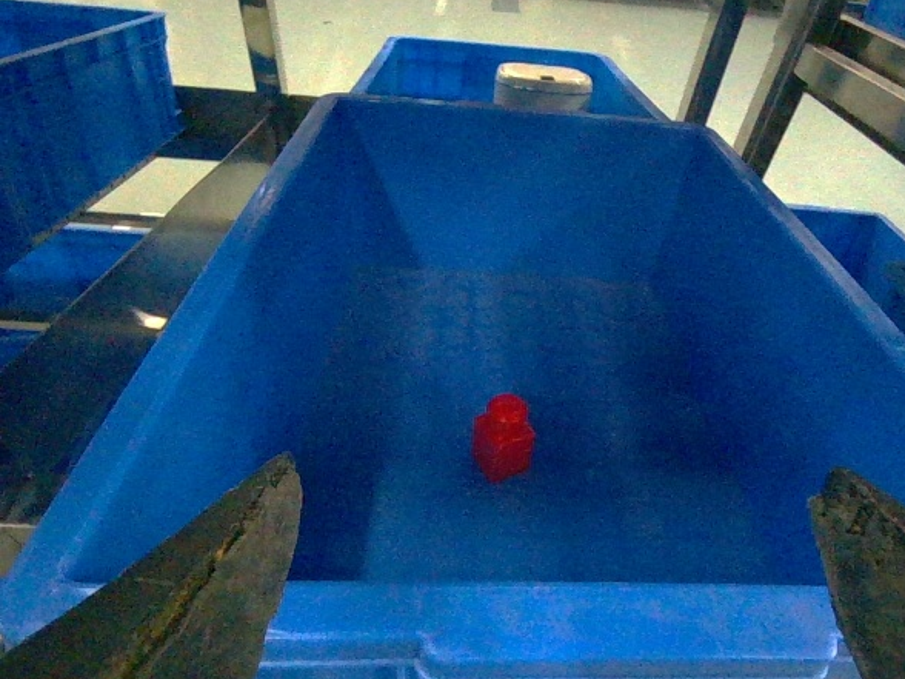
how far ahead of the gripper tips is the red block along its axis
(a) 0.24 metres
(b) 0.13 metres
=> (a) 0.24 metres
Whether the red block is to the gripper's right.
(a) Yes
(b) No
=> (b) No
